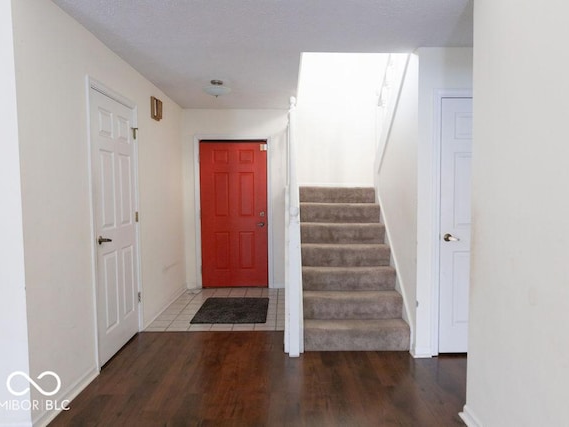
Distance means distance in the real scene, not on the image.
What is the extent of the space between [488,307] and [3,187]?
242 cm

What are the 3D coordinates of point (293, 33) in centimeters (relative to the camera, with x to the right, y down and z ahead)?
(6, -119, 242)

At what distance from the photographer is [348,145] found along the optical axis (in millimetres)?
4757

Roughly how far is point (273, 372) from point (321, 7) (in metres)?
2.33

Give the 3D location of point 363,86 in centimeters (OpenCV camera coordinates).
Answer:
(104, -166, 473)

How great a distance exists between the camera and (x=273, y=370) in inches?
100

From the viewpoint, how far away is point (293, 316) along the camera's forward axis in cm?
276

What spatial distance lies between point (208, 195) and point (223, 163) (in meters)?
0.46

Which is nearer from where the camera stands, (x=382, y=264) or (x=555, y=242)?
(x=555, y=242)

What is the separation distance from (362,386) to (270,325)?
1277mm

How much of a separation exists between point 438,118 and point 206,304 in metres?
3.00

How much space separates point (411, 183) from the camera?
2839 mm

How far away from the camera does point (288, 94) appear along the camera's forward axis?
3.94m

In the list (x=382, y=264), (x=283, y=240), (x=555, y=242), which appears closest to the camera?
(x=555, y=242)

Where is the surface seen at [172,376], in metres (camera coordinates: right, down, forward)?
(-0.75, 1.10, 2.49)

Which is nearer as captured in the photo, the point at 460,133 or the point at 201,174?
the point at 460,133

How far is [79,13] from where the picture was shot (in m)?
2.22

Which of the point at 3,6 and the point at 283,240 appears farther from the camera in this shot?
the point at 283,240

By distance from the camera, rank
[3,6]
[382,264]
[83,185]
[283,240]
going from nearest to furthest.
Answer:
[3,6], [83,185], [382,264], [283,240]

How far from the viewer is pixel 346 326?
2903 mm

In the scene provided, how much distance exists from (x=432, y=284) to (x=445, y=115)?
50.0 inches

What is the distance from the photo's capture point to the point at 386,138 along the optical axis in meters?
3.59

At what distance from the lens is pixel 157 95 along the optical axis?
3.75m
